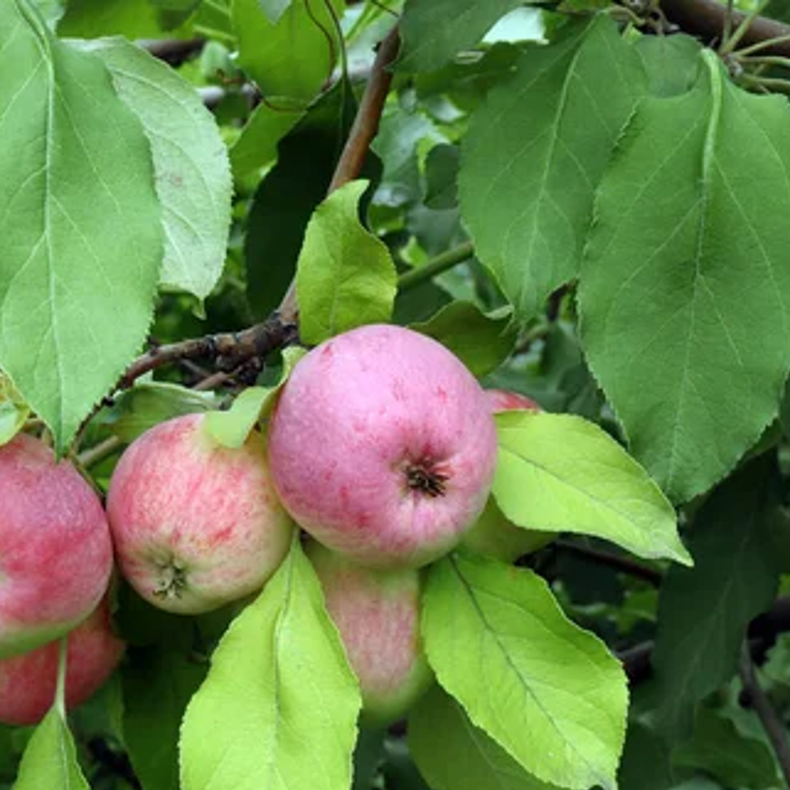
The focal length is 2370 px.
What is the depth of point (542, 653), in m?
0.558
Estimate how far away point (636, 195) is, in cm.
55.3
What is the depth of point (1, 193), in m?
0.515
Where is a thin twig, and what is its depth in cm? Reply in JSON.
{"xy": [355, 141], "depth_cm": 63.9}
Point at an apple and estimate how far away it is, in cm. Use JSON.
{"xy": [382, 446], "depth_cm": 54.6}
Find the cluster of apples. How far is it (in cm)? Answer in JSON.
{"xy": [171, 518], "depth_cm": 55.9}
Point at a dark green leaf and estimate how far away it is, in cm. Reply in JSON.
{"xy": [702, 276], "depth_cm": 54.9}
